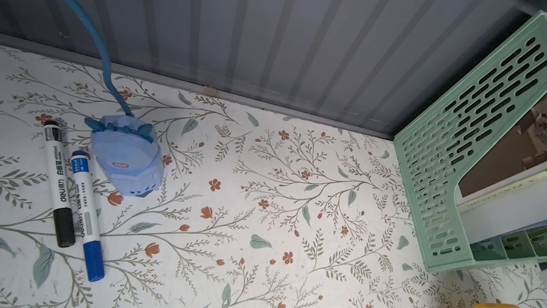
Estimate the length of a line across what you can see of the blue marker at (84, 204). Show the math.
Physical size: about 14.0 cm
Edges: (77, 150), (96, 281)
Apparent size = sqrt((96 - 77)^2 + (281 - 150)^2) = 132 px
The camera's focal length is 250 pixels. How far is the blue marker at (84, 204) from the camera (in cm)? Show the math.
Distance from the camera = focal length * physical size / apparent size = 250 * 14.0 / 132 = 26.5 cm
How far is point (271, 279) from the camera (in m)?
0.336
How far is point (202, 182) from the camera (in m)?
0.350
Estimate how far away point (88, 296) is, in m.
0.262
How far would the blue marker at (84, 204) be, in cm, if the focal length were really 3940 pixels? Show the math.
Distance from the camera = focal length * physical size / apparent size = 3940 * 14.0 / 132 = 417.9 cm
